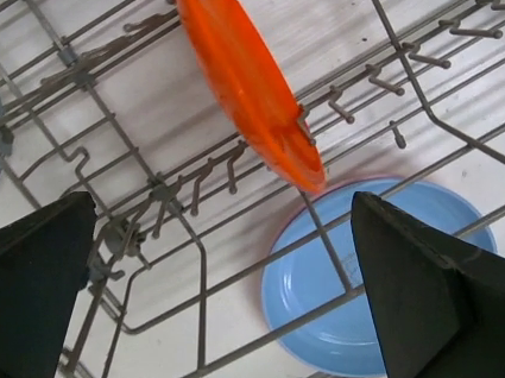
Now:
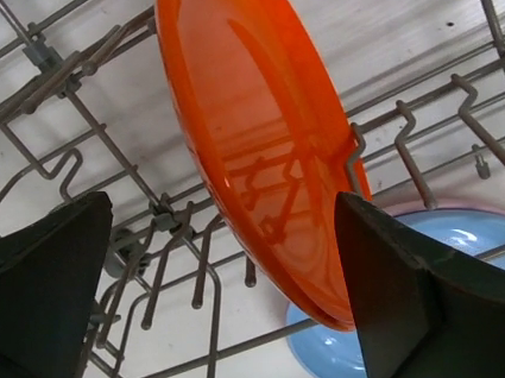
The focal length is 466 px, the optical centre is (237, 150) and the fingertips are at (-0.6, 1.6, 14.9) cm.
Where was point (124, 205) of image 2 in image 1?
[126, 182]
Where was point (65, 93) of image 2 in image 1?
[86, 86]
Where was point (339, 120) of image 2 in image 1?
[290, 102]
